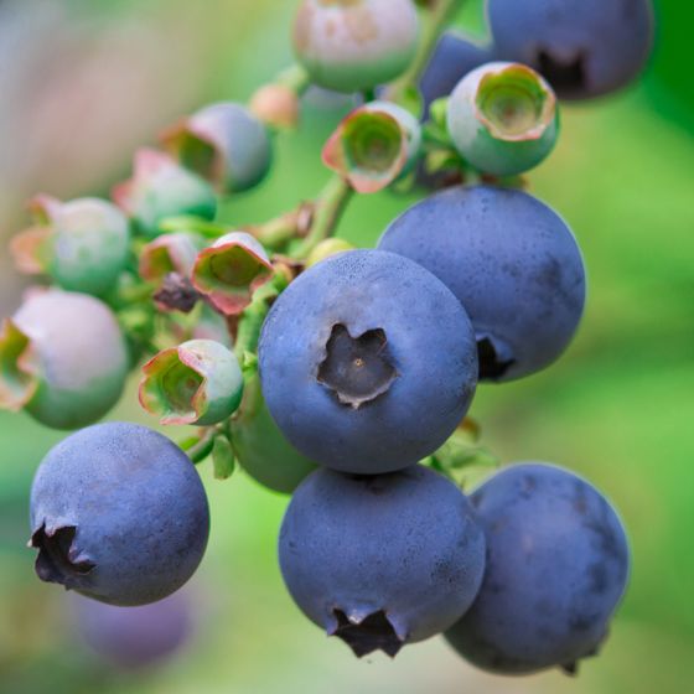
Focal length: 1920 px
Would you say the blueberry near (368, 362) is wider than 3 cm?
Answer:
Nope
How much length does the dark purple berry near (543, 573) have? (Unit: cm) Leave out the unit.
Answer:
1.6
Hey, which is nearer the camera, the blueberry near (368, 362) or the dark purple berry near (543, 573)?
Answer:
blueberry
